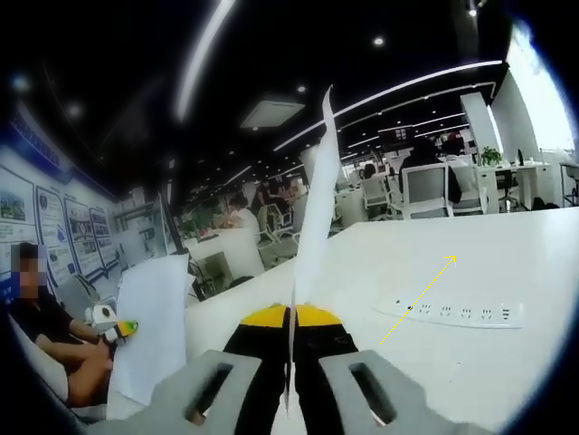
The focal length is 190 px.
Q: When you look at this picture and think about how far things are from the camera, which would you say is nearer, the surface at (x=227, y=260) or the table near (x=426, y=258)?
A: the table near (x=426, y=258)
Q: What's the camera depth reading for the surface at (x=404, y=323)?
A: 0.8 ft
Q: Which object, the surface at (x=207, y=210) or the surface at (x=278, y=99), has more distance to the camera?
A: the surface at (x=207, y=210)
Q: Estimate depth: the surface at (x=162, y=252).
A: 2.2 ft
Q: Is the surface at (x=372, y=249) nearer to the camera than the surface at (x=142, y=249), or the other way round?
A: the surface at (x=372, y=249)
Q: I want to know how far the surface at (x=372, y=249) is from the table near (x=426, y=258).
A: 0.7 ft
